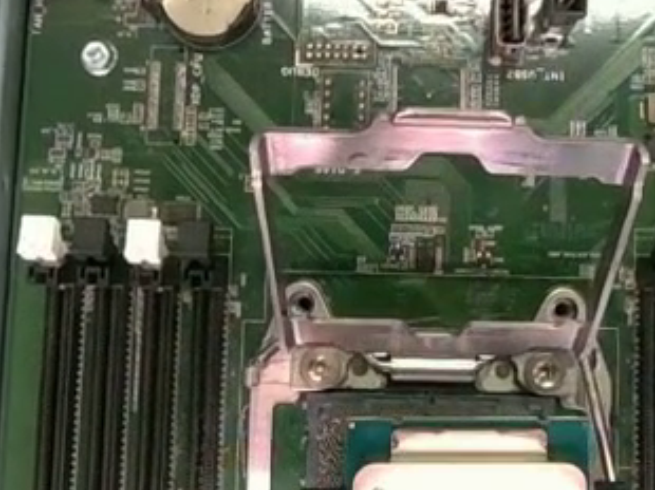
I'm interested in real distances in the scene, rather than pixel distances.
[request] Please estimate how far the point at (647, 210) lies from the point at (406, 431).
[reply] 7.1 cm
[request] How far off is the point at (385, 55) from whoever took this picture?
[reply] 18.1 cm
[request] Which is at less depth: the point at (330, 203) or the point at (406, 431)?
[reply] the point at (406, 431)
